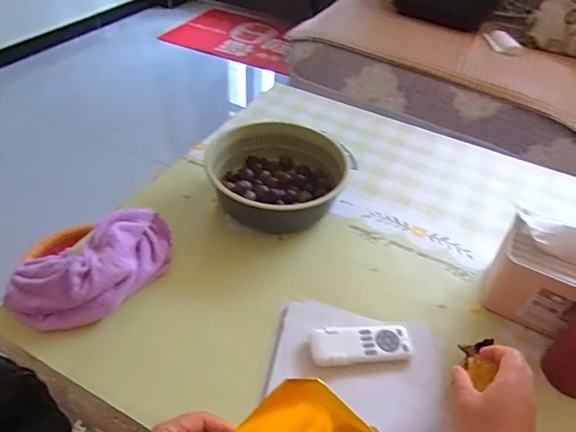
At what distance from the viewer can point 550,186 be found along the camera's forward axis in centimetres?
84.4

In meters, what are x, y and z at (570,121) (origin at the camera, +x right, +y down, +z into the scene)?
(0.767, -0.257, 1.204)

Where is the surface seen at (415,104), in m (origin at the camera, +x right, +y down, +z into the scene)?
(0.390, -0.340, 1.360)

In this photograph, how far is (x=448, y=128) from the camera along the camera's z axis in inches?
52.33

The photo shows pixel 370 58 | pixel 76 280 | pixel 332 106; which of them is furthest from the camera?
pixel 370 58

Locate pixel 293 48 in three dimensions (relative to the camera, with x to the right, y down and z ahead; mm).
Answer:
(17, -560, 1493)

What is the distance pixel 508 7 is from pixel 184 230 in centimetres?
164.3

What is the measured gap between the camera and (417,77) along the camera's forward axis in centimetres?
134.5

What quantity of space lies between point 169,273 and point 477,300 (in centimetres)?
42.8

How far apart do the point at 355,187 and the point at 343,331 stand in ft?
0.99

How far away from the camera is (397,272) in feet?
2.16

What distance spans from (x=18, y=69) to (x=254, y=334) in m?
2.20

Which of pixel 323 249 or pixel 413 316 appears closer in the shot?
pixel 413 316

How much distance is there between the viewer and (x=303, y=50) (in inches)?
58.46

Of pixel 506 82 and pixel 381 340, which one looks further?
pixel 506 82

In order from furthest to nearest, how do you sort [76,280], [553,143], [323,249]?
[553,143], [323,249], [76,280]

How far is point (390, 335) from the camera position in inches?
21.81

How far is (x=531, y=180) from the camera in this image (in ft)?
2.80

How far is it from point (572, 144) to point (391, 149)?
64.8 cm

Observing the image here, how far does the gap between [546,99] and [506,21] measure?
1.805 feet

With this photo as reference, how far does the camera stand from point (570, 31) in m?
1.46

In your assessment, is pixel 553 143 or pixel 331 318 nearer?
pixel 331 318

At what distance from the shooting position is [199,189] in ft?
2.49
